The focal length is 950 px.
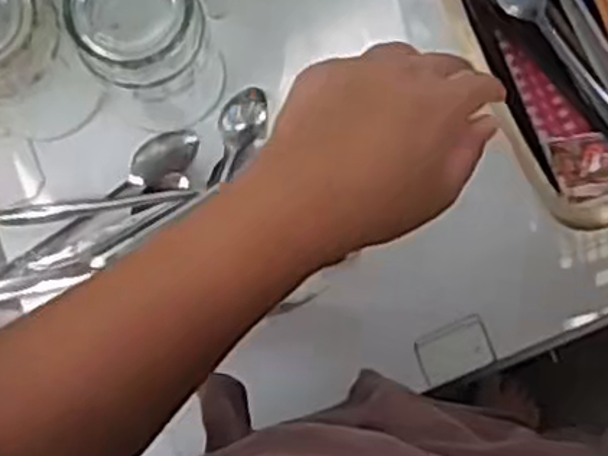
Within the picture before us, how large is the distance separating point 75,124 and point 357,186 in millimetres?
267

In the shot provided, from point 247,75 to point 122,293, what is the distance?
253 millimetres

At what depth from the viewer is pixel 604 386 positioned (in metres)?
1.429

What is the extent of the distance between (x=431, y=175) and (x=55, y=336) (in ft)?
0.572

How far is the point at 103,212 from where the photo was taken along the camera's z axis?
0.597m

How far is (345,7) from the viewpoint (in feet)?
2.027

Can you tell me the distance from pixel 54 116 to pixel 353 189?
0.900ft

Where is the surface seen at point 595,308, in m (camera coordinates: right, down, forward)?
(0.183, 0.050, 0.587)

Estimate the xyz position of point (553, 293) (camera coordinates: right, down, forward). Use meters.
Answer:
(0.157, 0.041, 0.591)

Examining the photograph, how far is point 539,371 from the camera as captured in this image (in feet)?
4.675

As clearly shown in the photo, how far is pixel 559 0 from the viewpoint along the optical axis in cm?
59.4

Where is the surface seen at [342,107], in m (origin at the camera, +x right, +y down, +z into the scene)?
(0.017, -0.052, 0.404)

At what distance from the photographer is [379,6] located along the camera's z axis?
61.5 cm

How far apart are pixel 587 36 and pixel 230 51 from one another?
230 millimetres

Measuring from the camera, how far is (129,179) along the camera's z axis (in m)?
0.595

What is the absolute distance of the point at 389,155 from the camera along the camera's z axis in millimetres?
410

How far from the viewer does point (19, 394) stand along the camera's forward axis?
0.383 m
